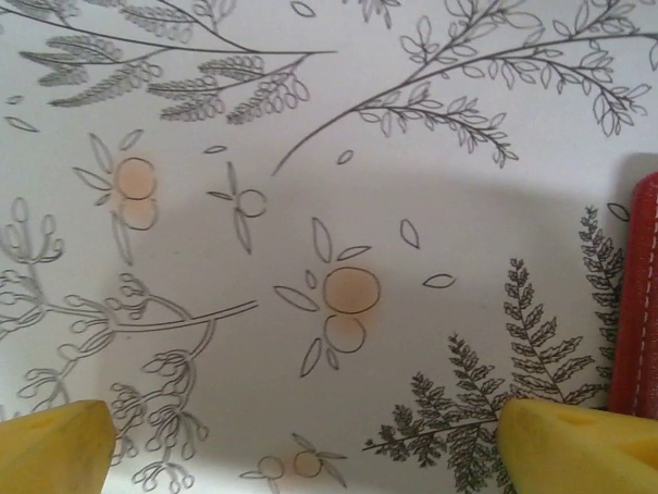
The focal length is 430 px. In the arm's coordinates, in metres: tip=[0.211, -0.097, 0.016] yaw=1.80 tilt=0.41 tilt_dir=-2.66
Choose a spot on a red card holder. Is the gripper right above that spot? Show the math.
Red card holder: at (634, 374)
Where the gripper would land: (324, 406)
Error right in the picture ≈ 0.063 m
Error up in the picture ≈ 0.012 m
Picture right, in the arm's axes = (cos(yaw), sin(yaw)) = (cos(1.80), sin(1.80)) = (-0.227, 0.974)
Picture up, in the arm's axes = (-sin(yaw), cos(yaw)) = (-0.974, -0.227)
Move = error right × picture right + error up × picture up = 0.063 × (-0.227, 0.974) + 0.012 × (-0.974, -0.227) = (-0.026, 0.059) m
Goal = tip + move = (0.211, -0.097) + (-0.026, 0.059) = (0.185, -0.038) m
Distance to move = √((-0.026)² + 0.059²) = 0.064 m
Lined up (within 0.02 m)? 0.064 ≥ 0.02, so no
